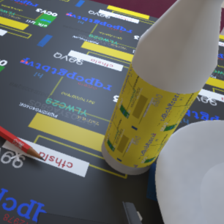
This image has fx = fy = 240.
1. What's the range from the camera to the bottle at (169, 69)?
A. 2.2 inches
B. 7.5 inches
C. 4.0 inches
B. 7.5 inches
2. Say which is more distant from the camera: the pencil at (8, 136) or the spot at (196, 153).
A. the spot at (196, 153)
B. the pencil at (8, 136)
A. the spot at (196, 153)
3. Check whether the distance from the camera to the spot at (154, 101) is below 6 inches.
A. No
B. Yes
A. No
